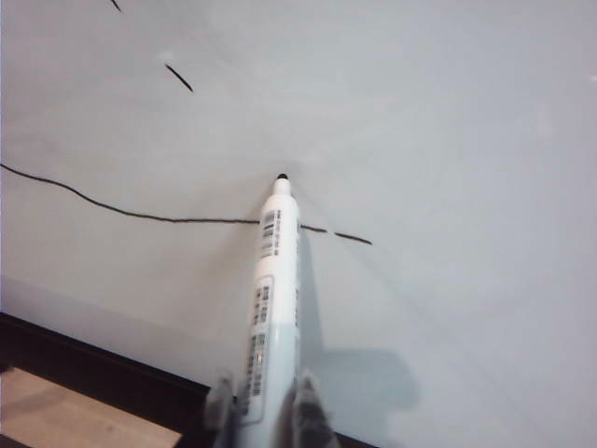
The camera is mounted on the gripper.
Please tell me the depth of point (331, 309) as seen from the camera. ~220 mm
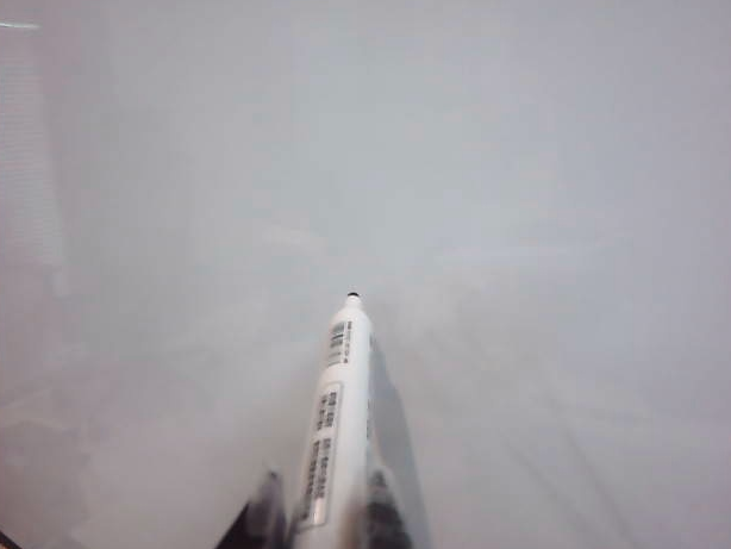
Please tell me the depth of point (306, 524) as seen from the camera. ~81 mm
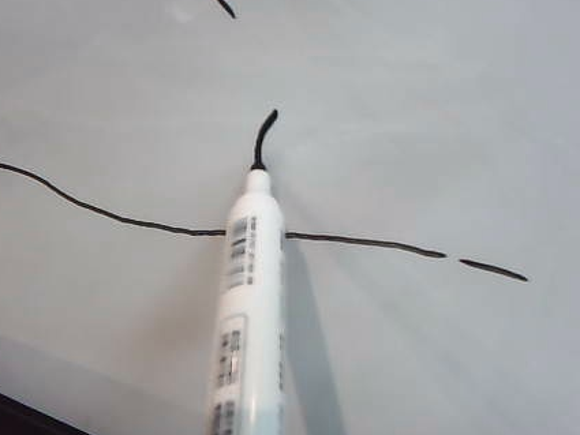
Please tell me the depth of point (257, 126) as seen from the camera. ~184 mm
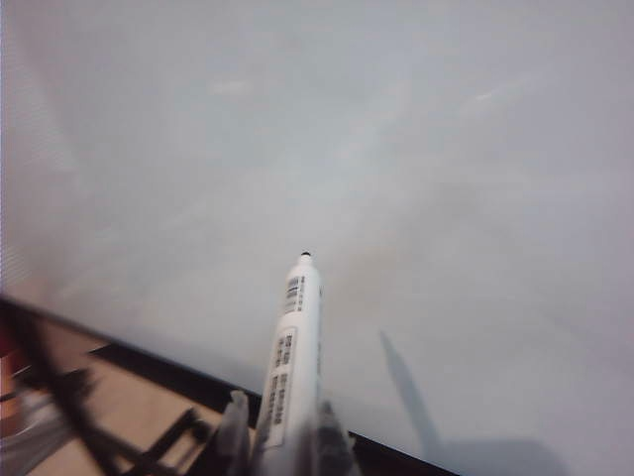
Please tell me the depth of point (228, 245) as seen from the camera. ~428 mm
